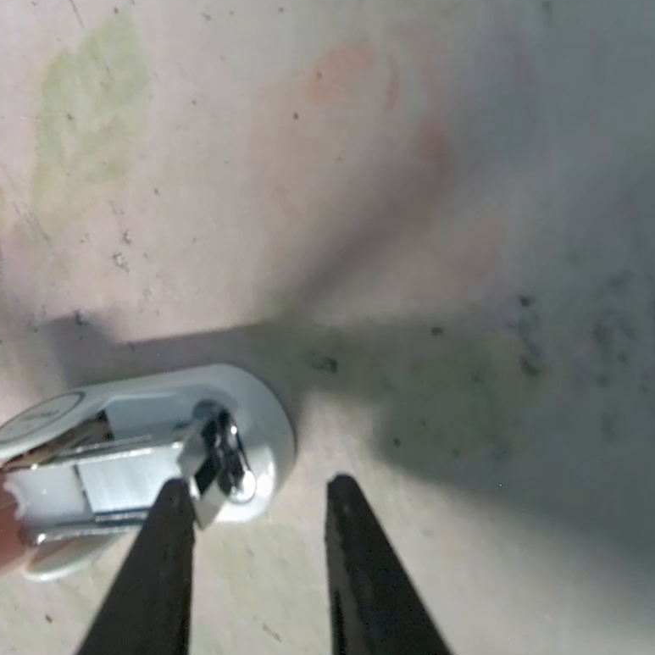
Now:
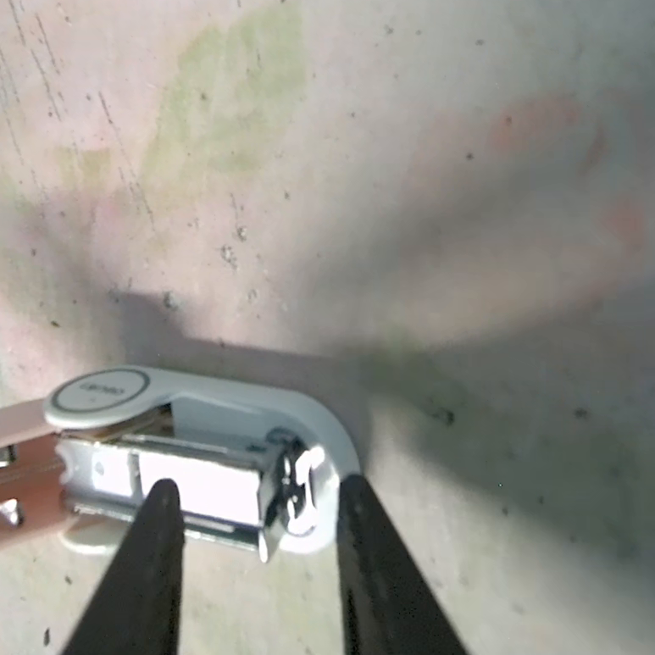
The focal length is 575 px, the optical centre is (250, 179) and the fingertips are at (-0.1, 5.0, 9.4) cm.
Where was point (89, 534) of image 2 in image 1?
[51, 560]
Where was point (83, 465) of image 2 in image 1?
[34, 496]
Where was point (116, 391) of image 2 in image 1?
[51, 414]
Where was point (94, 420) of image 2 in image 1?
[28, 444]
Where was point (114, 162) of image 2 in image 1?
[8, 198]
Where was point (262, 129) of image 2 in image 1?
[123, 135]
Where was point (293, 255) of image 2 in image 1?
[173, 245]
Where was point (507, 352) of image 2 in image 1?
[366, 289]
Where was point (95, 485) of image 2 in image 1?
[49, 511]
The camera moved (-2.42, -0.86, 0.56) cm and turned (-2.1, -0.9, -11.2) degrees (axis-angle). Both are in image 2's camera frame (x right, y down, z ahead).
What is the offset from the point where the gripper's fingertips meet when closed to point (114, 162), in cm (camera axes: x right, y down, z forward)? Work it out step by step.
In image 1: (8, 198)
Lens distortion: small
With the camera's turn undone = (8, 198) rotated by (2.1, 0.9, 11.2) degrees = (21, 131)
Disparity in x = 21 − 114 = -93 px
Pixels from centre = 21 − 250 = -229 px
Depth = (focal length × move right − pixels from centre × move ahead) ÷ disparity = (575 × (-2.42) − (-229) × 0.56) ÷ (-93) = (-1391.5 − (-128.24)) ÷ (-93) = -1263.26 ÷ (-93) = 13.6 cm
Right of the camera = (x − centre x) × depth ÷ focal length = (114 − 250) × 13.6 ÷ 575 = -3.2 cm
Down from the camera = (y − centre y) × depth ÷ focal length = (162 − 179) × 13.6 ÷ 575 = -0.4 cm
Offset = (right, down, depth) − fingertips = (-3.2, -0.4, 13.6) − (-0.1, 5.0, 9.4) = (-3.1, -5.4, 4.2) cm
Between the fingers? no
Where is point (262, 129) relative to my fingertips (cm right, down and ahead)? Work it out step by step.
In image 1: (123, 135)
Lens distortion: small
With the camera's turn undone = (123, 135) rotated by (2.1, 0.9, 11.2) degrees = (145, 91)
Disparity in x = 145 − 262 = -117 px
Pixels from centre = 145 − 250 = -105 px
Depth = (focal length × move right − pixels from centre × move ahead) ÷ disparity = (575 × (-2.42) − (-105) × 0.56) ÷ (-117) = (-1391.5 − (-58.8)) ÷ (-117) = -1332.7 ÷ (-117) = 11.4 cm
Right of the camera = (x − centre x) × depth ÷ focal length = (262 − 250) × 11.4 ÷ 575 = 0.2 cm
Down from the camera = (y − centre y) × depth ÷ focal length = (129 − 179) × 11.4 ÷ 575 = -1.0 cm
Offset = (right, down, depth) − fingertips = (0.2, -1.0, 11.4) − (-0.1, 5.0, 9.4) = (0.3, -6.0, 2.0) cm
Between the fingers? no
